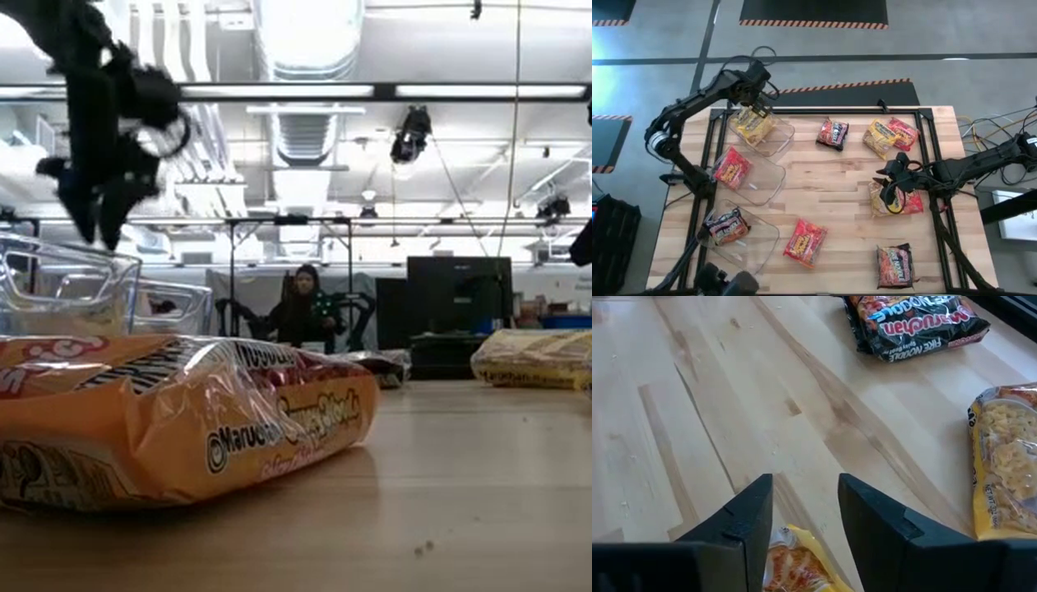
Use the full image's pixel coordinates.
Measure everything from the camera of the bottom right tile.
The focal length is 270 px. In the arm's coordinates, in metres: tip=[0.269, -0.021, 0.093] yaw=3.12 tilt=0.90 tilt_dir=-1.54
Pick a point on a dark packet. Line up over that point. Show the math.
Dark packet: at (912, 320)
Where the gripper would land: (810, 532)
Offset right in the image ≈ 0.109 m
Offset up in the image ≈ 0.202 m
Image right, in the arm's axes = (cos(yaw), sin(yaw)) = (cos(3.12), sin(3.12)) = (-1.000, 0.022)
Image up, in the arm's axes = (-sin(yaw), cos(yaw)) = (-0.022, -1.000)
Move = offset right × image right + offset up × image up = 0.109 × (-1.000, 0.022) + 0.202 × (-0.022, -1.000) = (-0.113, -0.200) m
Target = tip + move = (0.269, -0.021) + (-0.113, -0.200) = (0.156, -0.221) m
Length of the move = √((-0.113)² + (-0.200)²) = 0.230 m
Lined up already (within 0.02 m)? 0.230 ≥ 0.02, so no
